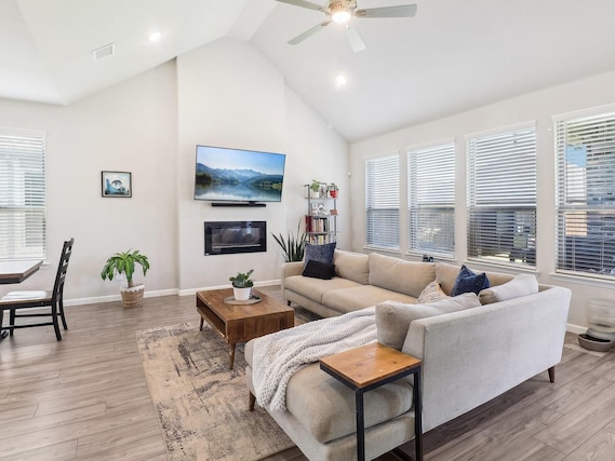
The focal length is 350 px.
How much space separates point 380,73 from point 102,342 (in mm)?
4940

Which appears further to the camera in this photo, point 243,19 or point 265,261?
point 265,261

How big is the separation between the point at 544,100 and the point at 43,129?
6.56 meters

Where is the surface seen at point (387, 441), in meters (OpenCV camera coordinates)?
(0.40, 1.06, 1.77)

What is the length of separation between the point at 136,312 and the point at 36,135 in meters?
2.84

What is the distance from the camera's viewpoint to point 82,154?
17.2ft

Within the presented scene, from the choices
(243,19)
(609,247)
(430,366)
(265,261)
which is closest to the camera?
(430,366)

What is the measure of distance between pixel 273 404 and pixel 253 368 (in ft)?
1.18

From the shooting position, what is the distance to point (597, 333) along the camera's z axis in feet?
11.5

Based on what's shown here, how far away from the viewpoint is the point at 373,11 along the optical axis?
2.96 m

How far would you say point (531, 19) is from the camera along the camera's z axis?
11.2 ft

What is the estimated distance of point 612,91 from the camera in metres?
3.55

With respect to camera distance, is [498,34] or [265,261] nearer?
[498,34]

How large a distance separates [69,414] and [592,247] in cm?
503

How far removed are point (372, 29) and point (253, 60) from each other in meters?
2.58

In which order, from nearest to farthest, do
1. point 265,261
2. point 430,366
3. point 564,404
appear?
point 430,366
point 564,404
point 265,261

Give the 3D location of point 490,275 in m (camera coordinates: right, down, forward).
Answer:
(1.64, 0.41, 3.14)

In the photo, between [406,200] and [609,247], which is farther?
[406,200]

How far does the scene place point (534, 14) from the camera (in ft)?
11.0

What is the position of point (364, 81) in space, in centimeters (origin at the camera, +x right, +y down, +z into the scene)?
(89, -230, 543)

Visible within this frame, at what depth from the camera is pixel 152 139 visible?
224 inches

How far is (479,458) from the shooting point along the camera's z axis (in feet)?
6.44

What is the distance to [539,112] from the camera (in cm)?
415
